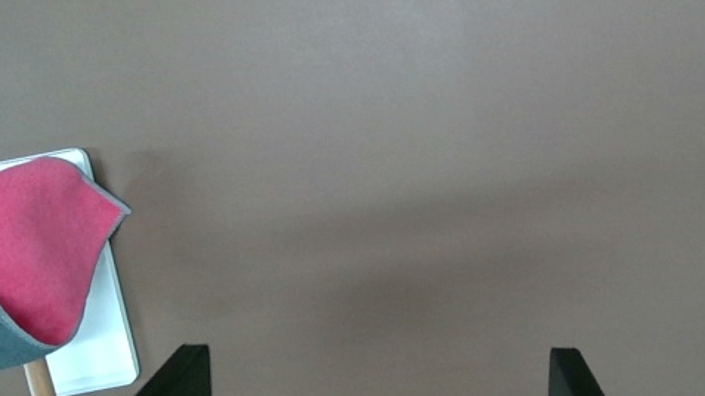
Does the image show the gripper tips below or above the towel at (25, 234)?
The gripper tips appear below the towel at (25, 234) in the image.
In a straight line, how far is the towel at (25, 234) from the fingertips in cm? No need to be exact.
I'd put it at 42 centimetres.
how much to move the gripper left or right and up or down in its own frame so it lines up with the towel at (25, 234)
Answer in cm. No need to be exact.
Move 31 centimetres left and 4 centimetres down.
